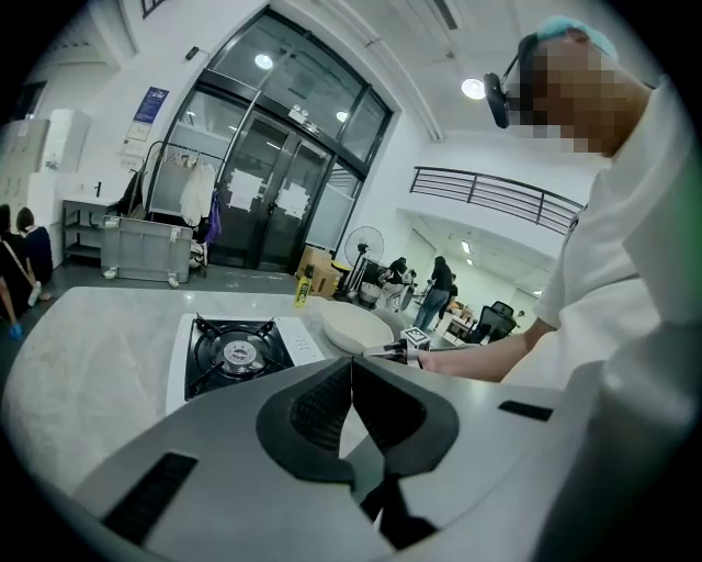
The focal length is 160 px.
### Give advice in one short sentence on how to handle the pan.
Hold it by its handle and keep it level.

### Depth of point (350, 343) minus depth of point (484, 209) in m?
-2.23 m

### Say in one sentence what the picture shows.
A wide-angle view from a gripper shows a person in white working at a table with cooking equipment in a large indoor space.

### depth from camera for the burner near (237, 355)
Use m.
0.28 m

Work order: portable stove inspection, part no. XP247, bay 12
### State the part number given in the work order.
XP247

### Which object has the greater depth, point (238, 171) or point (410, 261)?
point (410, 261)

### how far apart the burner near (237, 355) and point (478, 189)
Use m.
4.47 m

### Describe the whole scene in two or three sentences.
A portable stove and a pale pan sit on a rounded light-coloured table, with the dark jaws of a gripper in the foreground. A person in a white top with a device strapped to their head stands at the right. Behind them is a bright, high-ceilinged room with tall glass doors, a clothes rack, a standing fan and several other people.

